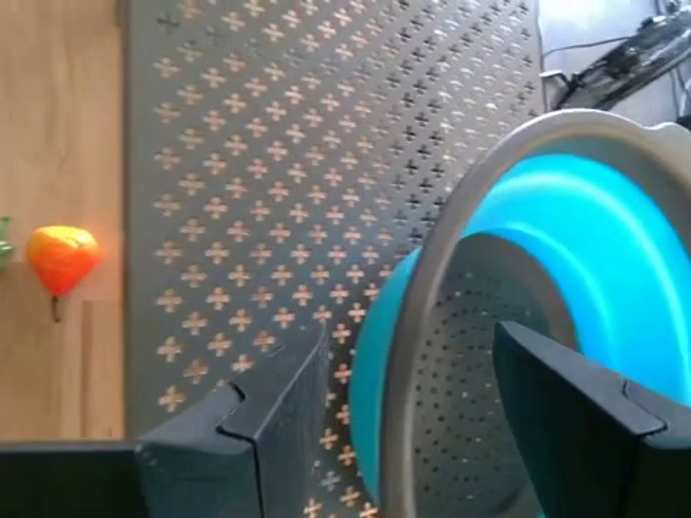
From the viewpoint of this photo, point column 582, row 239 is 8.1 in away.
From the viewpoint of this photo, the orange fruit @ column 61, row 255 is 9.4 in away.
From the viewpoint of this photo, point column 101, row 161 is 10.8 in away.
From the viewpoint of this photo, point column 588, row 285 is 8.8 in away.
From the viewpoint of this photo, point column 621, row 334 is 8.6 in away.
